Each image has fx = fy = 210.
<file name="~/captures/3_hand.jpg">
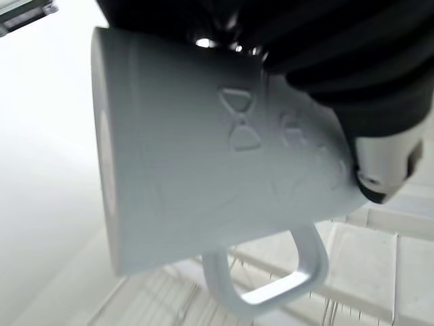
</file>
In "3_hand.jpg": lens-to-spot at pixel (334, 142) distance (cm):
8
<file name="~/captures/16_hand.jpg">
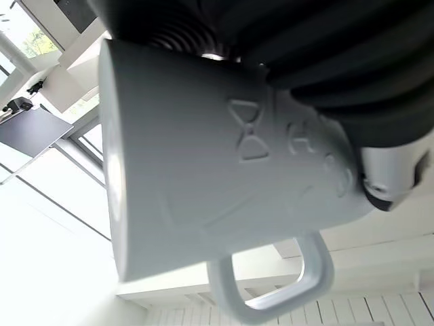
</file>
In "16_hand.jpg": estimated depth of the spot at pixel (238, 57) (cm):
7
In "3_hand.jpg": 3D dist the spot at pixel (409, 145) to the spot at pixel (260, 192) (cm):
5
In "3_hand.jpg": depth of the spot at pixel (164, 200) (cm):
6
